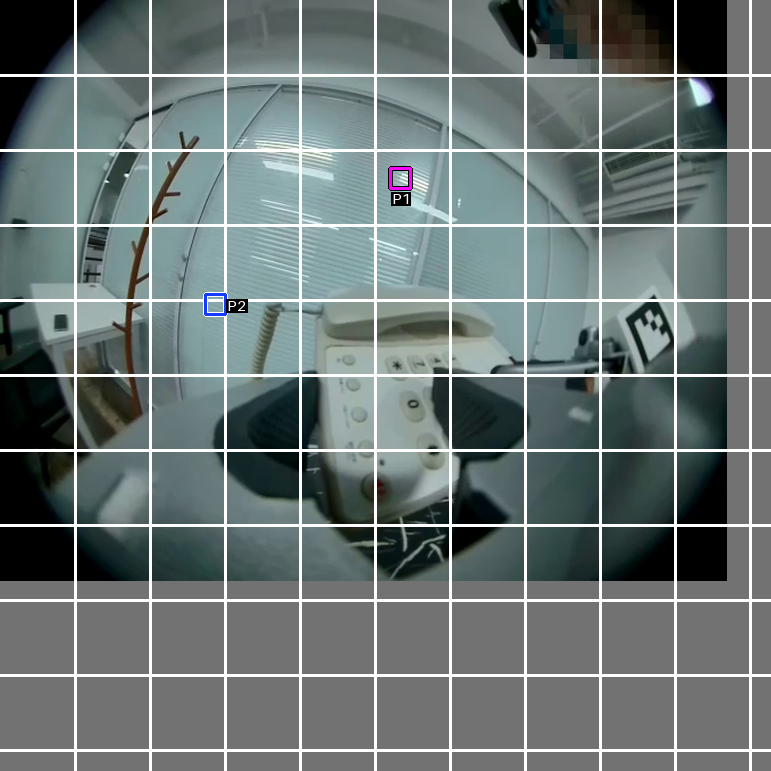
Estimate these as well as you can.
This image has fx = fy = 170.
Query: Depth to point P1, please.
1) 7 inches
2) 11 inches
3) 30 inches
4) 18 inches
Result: 3
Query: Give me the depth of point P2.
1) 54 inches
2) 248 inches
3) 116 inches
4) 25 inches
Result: 4
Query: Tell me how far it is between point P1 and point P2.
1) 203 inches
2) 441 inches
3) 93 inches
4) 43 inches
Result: 4
